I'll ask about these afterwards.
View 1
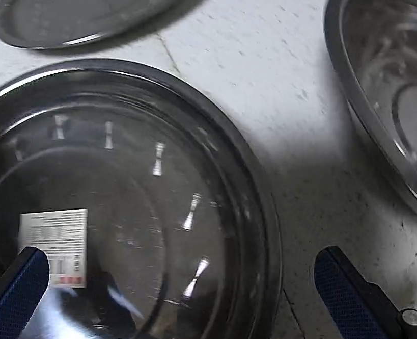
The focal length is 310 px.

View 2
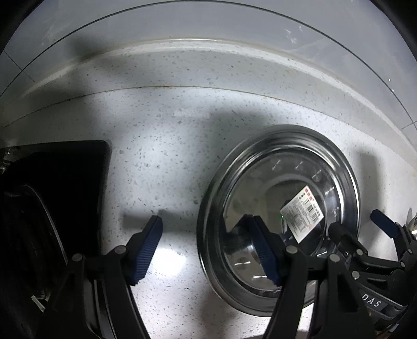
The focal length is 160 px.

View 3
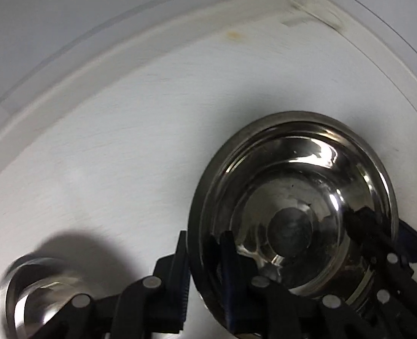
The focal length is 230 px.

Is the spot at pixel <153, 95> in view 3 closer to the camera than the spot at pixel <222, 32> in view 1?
no
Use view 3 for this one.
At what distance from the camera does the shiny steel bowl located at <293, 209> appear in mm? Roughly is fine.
153 mm
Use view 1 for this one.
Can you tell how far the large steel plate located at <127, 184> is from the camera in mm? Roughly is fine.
166 mm
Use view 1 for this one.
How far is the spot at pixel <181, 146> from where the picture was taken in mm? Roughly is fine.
167 mm
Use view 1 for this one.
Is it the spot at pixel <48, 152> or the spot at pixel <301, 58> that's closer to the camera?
the spot at pixel <48, 152>
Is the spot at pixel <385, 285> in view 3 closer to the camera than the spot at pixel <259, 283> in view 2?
yes
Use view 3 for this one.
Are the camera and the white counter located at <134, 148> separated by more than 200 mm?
yes
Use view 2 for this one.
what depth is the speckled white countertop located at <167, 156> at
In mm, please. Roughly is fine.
152 mm
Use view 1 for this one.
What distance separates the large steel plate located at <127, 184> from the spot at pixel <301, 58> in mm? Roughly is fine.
146 mm
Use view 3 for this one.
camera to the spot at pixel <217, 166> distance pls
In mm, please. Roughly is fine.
118 mm
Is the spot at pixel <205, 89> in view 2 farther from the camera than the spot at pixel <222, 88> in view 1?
no
